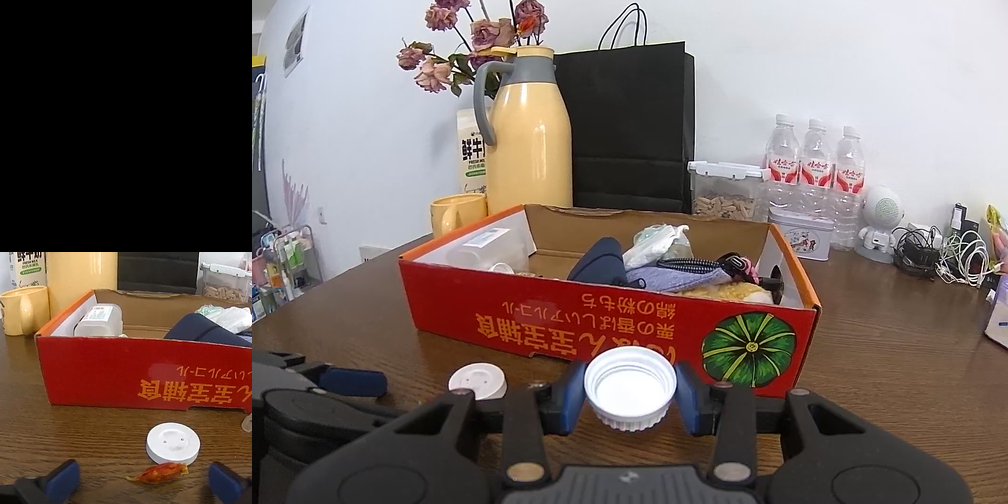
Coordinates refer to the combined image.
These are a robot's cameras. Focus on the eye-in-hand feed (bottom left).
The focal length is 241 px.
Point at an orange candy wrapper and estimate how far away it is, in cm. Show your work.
Pixel: (157, 472)
Opposite edges: (130, 480), (187, 467)
Span in the image = sqrt((187 - 130)**2 + (480 - 467)**2) = 58 px
Real span ~ 4.0 cm
Depth = focal length * real span / span in the image = 241 * 4.0 / 58 = 16.6 cm
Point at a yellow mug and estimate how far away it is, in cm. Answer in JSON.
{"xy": [24, 312], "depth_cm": 32.7}
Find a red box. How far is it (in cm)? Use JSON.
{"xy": [146, 371], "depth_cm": 19.5}
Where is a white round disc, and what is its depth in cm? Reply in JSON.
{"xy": [173, 445], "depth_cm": 17.7}
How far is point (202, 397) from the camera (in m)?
0.211
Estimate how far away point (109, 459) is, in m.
0.175
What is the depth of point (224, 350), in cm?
18.0
